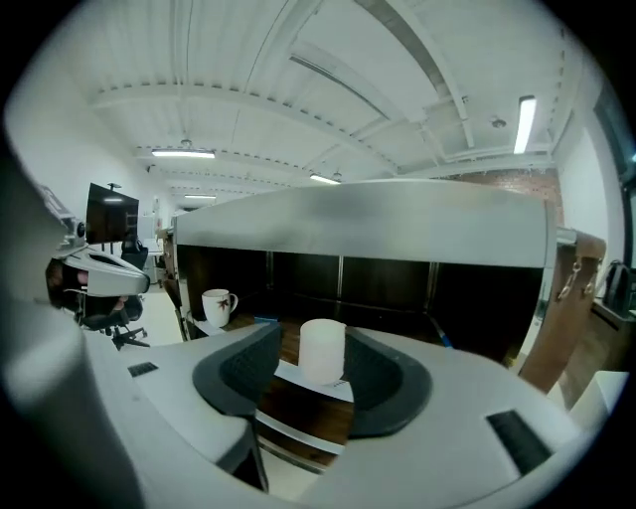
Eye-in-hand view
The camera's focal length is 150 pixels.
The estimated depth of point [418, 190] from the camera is 12.1 centimeters.
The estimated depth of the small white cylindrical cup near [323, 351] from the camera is 21.6 centimeters.
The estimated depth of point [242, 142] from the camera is 230.2 centimeters.
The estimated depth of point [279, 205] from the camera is 18.1 centimeters.
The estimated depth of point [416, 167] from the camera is 278.0 centimeters.
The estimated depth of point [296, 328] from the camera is 39.8 centimeters.
